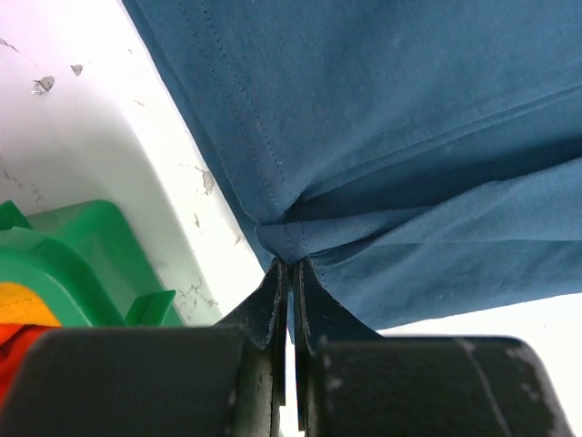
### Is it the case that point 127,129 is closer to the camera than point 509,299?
yes

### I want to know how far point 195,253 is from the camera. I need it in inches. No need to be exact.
7 in

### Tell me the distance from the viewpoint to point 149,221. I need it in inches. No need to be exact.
6 in

